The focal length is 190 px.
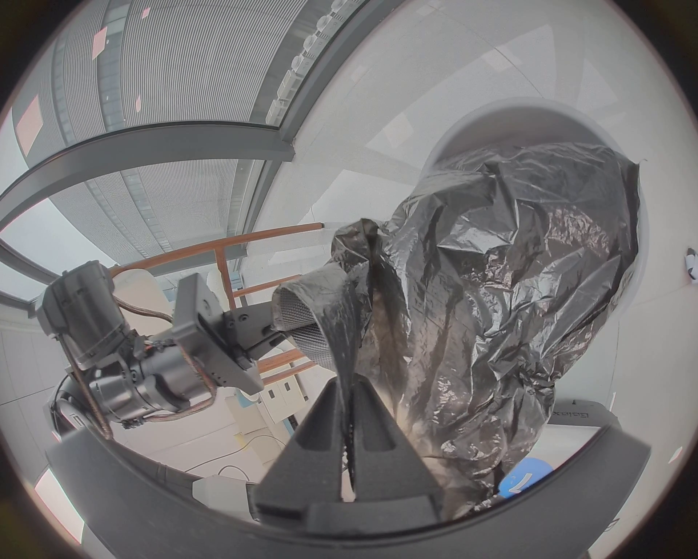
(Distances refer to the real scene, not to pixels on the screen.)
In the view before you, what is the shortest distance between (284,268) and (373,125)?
2.854ft

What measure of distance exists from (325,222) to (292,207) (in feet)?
0.939

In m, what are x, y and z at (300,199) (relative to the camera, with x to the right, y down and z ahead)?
(-0.214, -0.359, 0.795)

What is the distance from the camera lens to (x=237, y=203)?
115.1 centimetres

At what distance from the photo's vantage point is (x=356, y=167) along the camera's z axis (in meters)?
0.525

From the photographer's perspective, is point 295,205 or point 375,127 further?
point 295,205

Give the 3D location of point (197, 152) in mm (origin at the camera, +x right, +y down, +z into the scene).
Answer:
(-574, -483, 508)

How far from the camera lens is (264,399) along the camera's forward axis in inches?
47.58

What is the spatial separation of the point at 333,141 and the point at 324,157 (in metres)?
0.069

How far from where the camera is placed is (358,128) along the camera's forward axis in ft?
1.563

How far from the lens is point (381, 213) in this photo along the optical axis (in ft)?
1.648

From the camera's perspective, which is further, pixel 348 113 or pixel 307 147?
pixel 307 147

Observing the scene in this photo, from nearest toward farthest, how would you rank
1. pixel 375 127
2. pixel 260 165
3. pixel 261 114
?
pixel 375 127
pixel 261 114
pixel 260 165

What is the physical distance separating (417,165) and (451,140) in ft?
0.946

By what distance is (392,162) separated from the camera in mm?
432

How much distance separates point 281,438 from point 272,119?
3.329 metres

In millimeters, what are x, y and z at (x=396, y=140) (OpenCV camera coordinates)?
(122, -354, 405)

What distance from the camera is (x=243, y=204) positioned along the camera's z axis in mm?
1181

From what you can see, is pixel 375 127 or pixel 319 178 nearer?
pixel 375 127

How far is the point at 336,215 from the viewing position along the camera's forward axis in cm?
64.2

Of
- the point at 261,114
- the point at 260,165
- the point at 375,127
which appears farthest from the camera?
the point at 260,165

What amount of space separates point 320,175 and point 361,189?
22.3 centimetres

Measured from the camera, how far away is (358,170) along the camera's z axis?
20.49 inches
